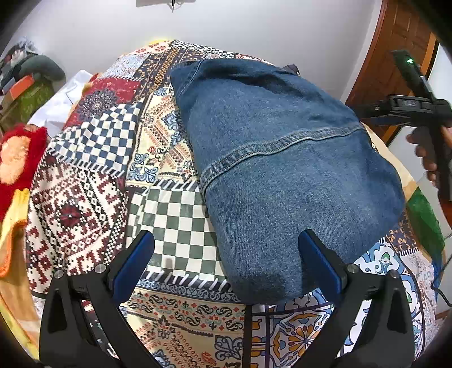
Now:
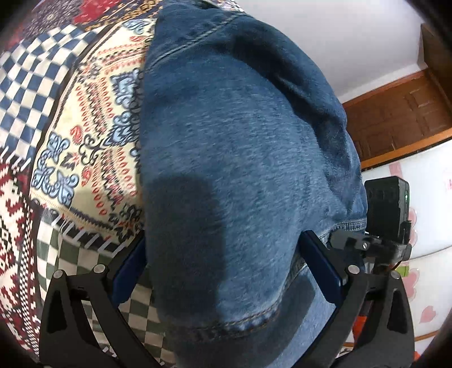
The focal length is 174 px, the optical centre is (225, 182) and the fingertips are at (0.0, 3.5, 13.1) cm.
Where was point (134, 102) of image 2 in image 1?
[179, 126]
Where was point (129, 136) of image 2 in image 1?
[179, 140]
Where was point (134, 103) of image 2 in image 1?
[179, 126]
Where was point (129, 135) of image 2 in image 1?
[181, 139]
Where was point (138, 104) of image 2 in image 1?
[181, 126]
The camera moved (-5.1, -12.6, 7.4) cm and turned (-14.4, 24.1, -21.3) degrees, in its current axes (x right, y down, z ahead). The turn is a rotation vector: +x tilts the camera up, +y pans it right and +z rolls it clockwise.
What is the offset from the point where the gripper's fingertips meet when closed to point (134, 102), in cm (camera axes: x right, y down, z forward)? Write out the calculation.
Same point in image 1: (179, 126)
Lens distortion: large, but it mostly cancels out here
Without the rotation = (179, 126) rotated by (14.4, -24.1, 21.3) degrees = (117, 17)
Disparity in y = 17 − 102 = -85 px
Pixels from centre = 17 − 182 = -165 px
Depth = (focal length × move down − pixels from centre × move ahead) / disparity = (174 × (-12.6) − (-165) × 7.4) / (-85) = (-2192.4 − (-1221)) / (-85) = -971.4 / (-85) = 11.4 cm
Right of the camera ≈ -7.2 cm
Down from the camera ≈ -6.3 cm
Offset = (right, down, depth) − fingertips = (-7.2, -6.3, 11.4) − (0.0, 3.5, 13.1) = (-7.2, -9.8, -1.7) cm
Would closing now pinch that exact spot? no
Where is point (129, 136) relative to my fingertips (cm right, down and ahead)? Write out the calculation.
Same point in image 1: (179, 140)
Lens distortion: large, but it mostly cancels out here
Without the rotation = (179, 140) rotated by (14.4, -24.1, 21.3) degrees = (111, 37)
Disparity in y = 37 − 136 = -99 px
Pixels from centre = 37 − 182 = -145 px
Depth = (focal length × move down − pixels from centre × move ahead) / disparity = (174 × (-12.6) − (-145) × 7.4) / (-99) = (-2192.4 − (-1073)) / (-99) = -1119.4 / (-99) = 11.3 cm
Right of the camera ≈ -7.2 cm
Down from the camera ≈ -3.4 cm
Offset = (right, down, depth) − fingertips = (-7.2, -3.4, 11.3) − (0.0, 3.5, 13.1) = (-7.2, -6.9, -1.8) cm
Would closing now pinch that exact spot? no
